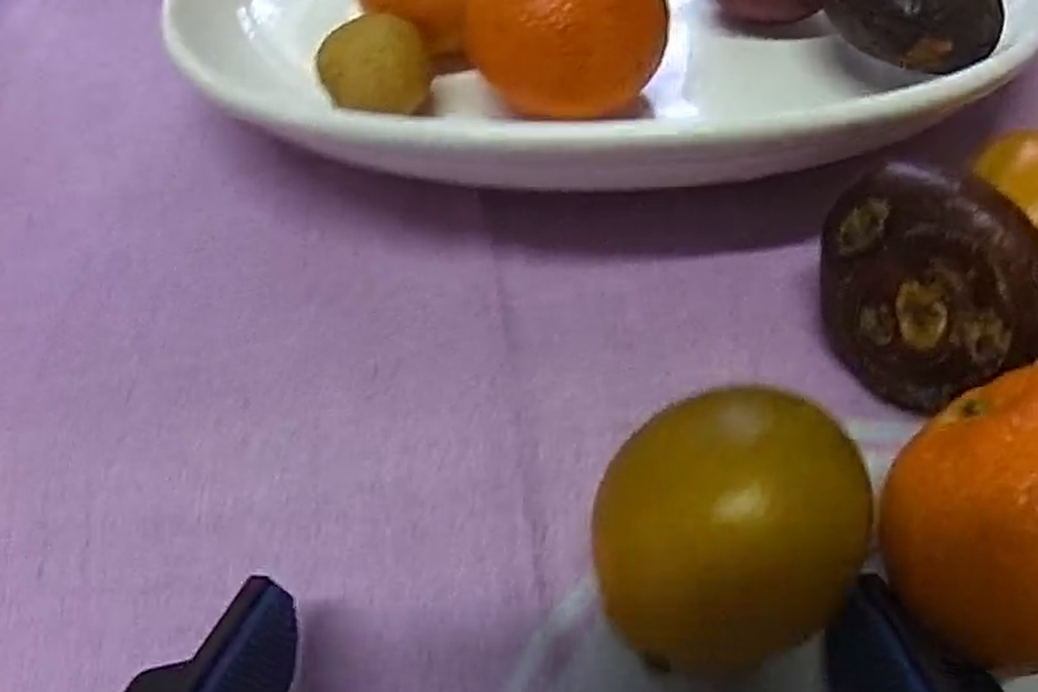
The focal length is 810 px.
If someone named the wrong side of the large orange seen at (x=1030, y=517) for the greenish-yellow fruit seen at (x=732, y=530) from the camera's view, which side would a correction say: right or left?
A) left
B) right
A)
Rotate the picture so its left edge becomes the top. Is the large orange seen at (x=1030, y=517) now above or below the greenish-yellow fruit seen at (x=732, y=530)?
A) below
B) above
A)
